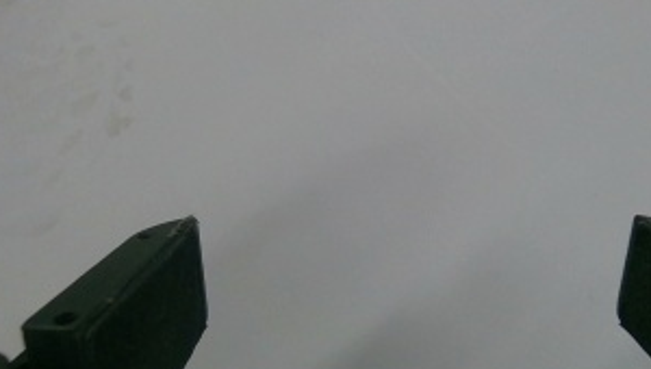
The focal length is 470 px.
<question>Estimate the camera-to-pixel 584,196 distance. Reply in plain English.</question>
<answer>About 15.8 cm.</answer>
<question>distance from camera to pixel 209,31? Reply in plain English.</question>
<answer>Close to 26.2 cm.</answer>
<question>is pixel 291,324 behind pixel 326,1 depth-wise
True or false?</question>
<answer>false</answer>
